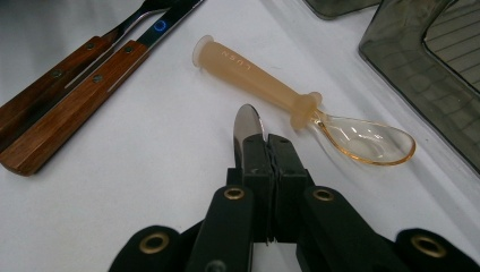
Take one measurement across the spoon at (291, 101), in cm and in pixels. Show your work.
Actual size ≈ 13.6 cm
Opposite edges: (193, 53), (407, 159)
Size in the image = √((407 - 193)² + (159 - 53)²) = 239 px
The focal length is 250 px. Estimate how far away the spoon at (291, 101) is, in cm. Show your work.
Distance from the camera = focal length × actual size / size in the image = 250 × 13.6 / 239 = 14.2 cm
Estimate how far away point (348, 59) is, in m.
0.165
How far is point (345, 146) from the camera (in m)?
0.132
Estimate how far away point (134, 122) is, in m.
0.141
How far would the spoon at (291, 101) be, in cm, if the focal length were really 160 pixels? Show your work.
Distance from the camera = focal length × actual size / size in the image = 160 × 13.6 / 239 = 9.1 cm
